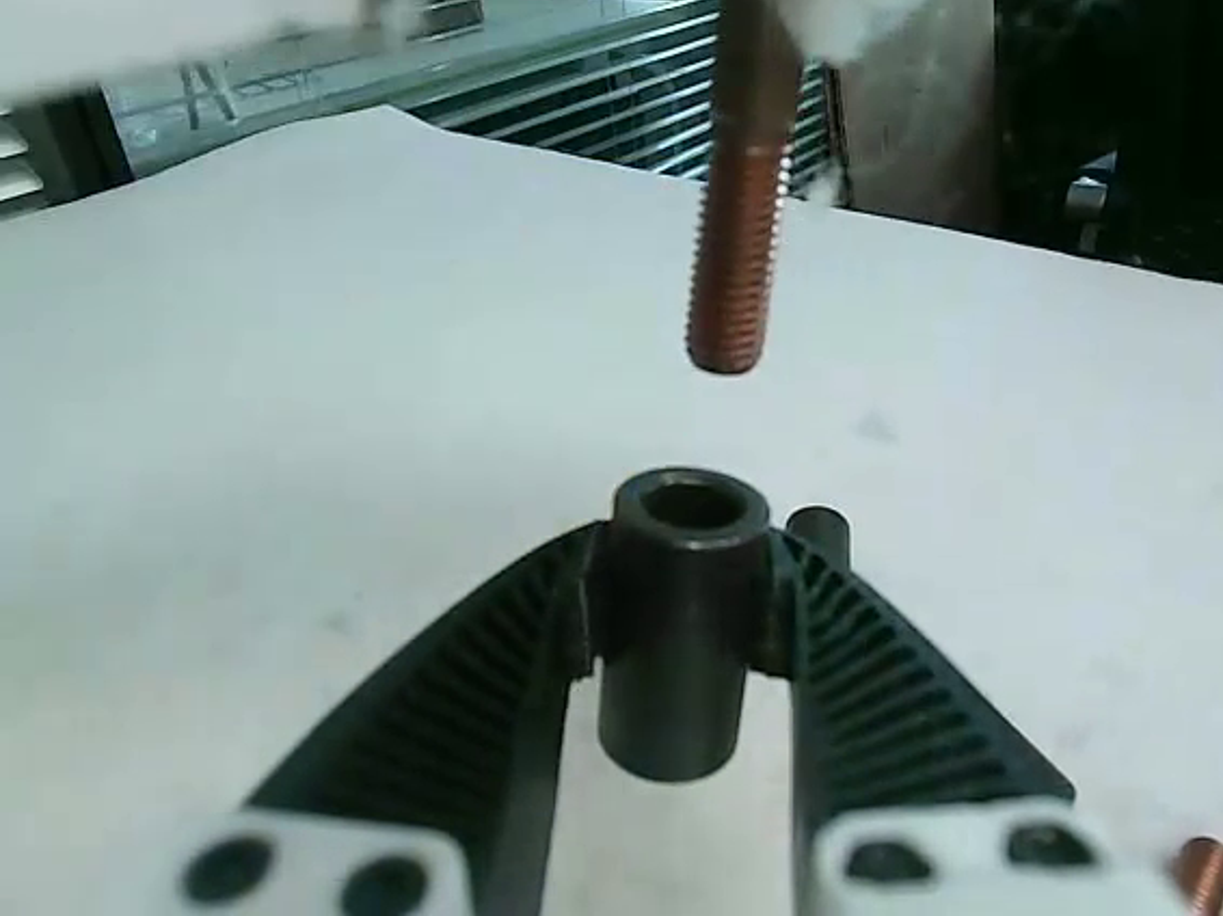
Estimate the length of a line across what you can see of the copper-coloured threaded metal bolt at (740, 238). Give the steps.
True size ≈ 4.3 cm
Opposite edges: (727, 371), (764, 4)
Size in pixels = sqrt((764 - 727)^2 + (371 - 4)^2) = 369 px
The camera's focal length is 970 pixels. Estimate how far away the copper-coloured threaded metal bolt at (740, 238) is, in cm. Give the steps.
Distance from the camera = focal length * true size / size in pixels = 970 * 4.3 / 369 = 11.3 cm
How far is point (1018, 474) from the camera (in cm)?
31.2
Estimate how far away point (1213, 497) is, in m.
0.298
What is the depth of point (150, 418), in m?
0.357
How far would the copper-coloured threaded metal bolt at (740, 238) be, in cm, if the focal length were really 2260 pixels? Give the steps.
Distance from the camera = focal length * true size / size in pixels = 2260 * 4.3 / 369 = 26.3 cm
